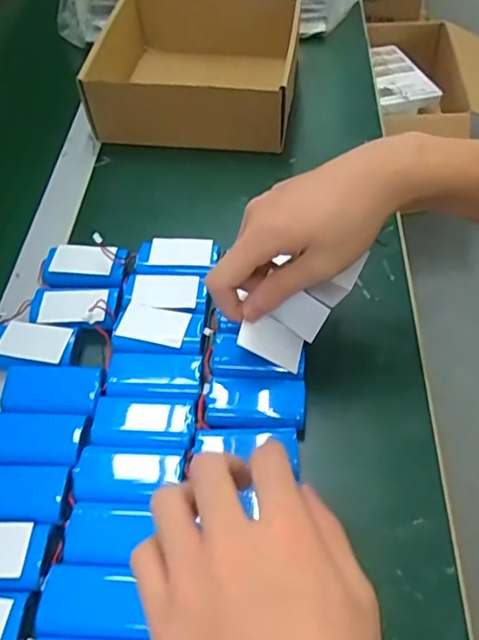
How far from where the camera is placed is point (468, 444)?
111.0 cm

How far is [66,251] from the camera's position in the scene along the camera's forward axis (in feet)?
1.540

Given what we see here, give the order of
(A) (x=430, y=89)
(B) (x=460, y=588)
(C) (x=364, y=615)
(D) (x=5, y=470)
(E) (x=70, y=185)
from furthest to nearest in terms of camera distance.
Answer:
(A) (x=430, y=89) > (E) (x=70, y=185) > (D) (x=5, y=470) > (B) (x=460, y=588) > (C) (x=364, y=615)

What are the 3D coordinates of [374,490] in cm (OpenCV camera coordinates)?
(8.8, 11.1, 36.1)

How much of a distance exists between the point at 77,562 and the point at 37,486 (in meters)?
0.055

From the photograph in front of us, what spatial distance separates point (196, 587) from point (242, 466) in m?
0.064

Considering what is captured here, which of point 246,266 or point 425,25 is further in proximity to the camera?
point 425,25

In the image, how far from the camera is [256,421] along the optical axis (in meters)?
0.375

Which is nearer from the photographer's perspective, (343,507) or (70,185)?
(343,507)

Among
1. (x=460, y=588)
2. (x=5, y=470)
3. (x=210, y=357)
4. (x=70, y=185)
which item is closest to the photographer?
(x=460, y=588)

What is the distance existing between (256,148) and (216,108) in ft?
0.184

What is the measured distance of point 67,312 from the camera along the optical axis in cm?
42.9

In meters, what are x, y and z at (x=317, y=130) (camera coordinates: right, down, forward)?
(0.087, -0.211, 0.624)

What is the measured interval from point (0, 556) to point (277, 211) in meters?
0.258

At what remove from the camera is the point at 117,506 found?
34.5 cm

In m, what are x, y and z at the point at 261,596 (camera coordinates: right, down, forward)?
(0.008, 0.101, 0.203)

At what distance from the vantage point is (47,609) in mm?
310

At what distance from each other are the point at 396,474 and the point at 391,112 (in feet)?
3.611

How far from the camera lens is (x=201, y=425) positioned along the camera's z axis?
0.375m

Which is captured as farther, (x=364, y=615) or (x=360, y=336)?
(x=360, y=336)

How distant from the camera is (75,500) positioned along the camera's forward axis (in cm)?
34.4

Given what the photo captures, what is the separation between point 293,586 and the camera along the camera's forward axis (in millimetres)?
208

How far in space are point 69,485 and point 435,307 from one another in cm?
111.0
